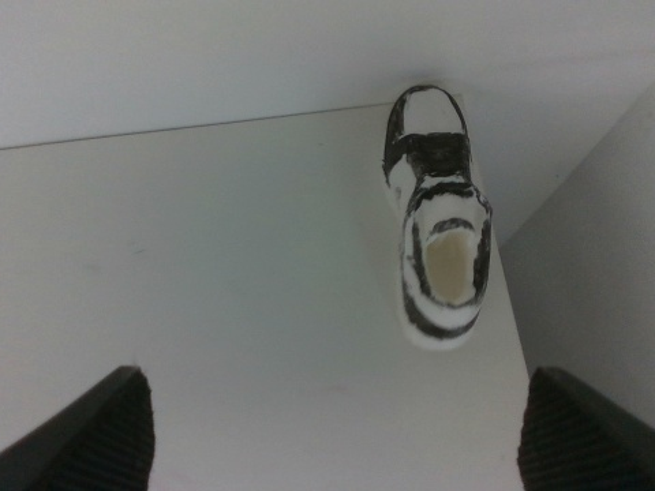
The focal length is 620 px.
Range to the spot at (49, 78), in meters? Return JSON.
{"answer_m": 0.357}
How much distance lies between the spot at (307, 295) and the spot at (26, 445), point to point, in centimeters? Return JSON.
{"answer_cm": 31.5}
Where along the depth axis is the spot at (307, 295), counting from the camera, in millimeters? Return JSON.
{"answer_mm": 397}
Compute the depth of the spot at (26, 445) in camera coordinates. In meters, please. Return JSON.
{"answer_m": 0.083}
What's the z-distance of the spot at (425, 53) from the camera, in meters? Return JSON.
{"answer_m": 0.391}
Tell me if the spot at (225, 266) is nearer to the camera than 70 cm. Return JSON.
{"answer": true}
